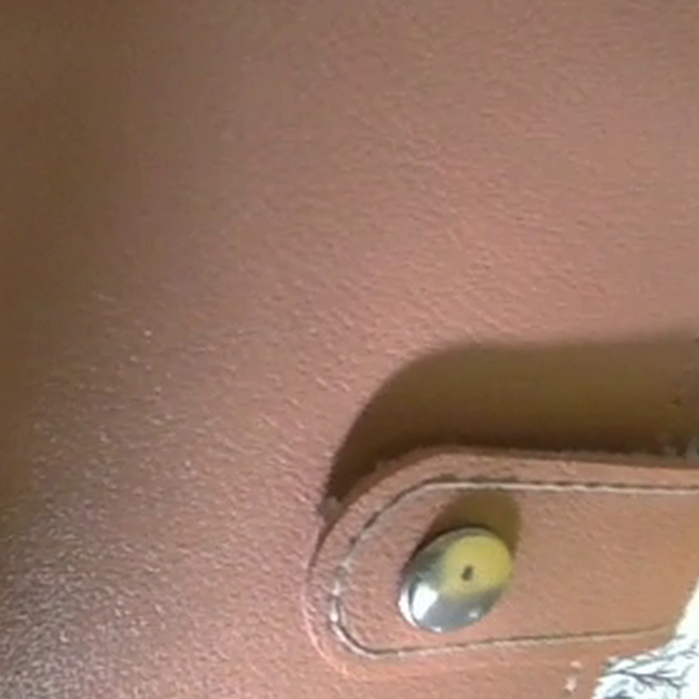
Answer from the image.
Input: the silver snap stud how wide
Use millimeters. Just the number.
Output: 10
Input: Where along the depth axis is the card holder, counting from the camera? Use millimeters. Just the number.
Output: 74
Input: Please report the distance between the lens and the silver snap stud. Use millimeters. Just the number.
Output: 79
Input: Could you tell me how far apart the card holder at x=296, y=321 and the silver snap stud at x=459, y=579 really are? Use millimeters. Just the number.
Output: 26
